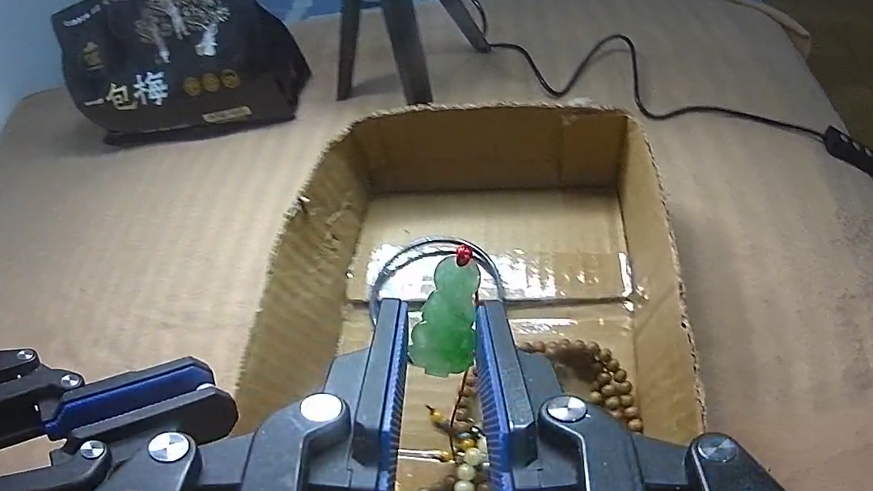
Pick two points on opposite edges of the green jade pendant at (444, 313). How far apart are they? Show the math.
Actual span ~ 3.3 cm
Edge pixels: (439, 376), (449, 257)
Apparent span = sqrt((449 - 439)**2 + (376 - 257)**2) = 119 px
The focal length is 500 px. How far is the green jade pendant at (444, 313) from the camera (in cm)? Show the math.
Distance = focal length * actual span / apparent span = 500 * 3.3 / 119 = 13.9 cm
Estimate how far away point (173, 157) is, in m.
0.406
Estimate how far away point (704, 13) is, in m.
0.402
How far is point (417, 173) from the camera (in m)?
0.303
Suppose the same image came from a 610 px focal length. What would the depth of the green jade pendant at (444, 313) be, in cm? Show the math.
Distance = focal length * actual span / apparent span = 610 * 3.3 / 119 = 16.9 cm
